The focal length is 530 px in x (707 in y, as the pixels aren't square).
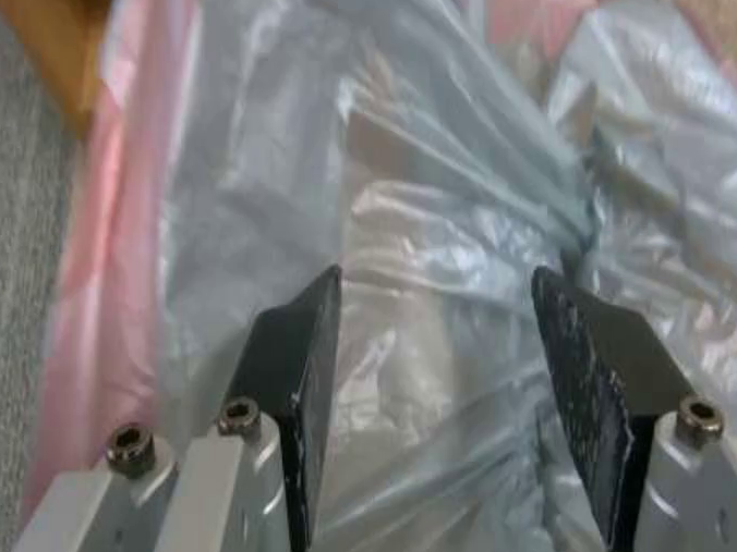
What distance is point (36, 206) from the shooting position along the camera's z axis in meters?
0.496

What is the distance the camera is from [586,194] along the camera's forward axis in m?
0.149

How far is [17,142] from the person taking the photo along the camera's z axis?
52.3cm

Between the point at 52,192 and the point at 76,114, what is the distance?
0.089m

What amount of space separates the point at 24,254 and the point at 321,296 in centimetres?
46.8

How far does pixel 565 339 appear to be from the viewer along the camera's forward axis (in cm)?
11.3

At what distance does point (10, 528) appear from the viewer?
395 millimetres

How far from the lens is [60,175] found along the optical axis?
50.6 cm

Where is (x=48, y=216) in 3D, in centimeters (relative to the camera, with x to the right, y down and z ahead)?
(-28.9, -4.0, 49.1)

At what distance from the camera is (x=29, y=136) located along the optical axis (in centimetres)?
52.5

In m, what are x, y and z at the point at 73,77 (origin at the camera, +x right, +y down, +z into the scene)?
(-0.238, -0.120, 0.440)

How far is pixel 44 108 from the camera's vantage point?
0.536 meters

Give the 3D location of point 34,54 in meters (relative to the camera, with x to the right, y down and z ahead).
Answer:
(-0.243, -0.121, 0.397)

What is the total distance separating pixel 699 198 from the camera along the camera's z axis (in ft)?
0.461
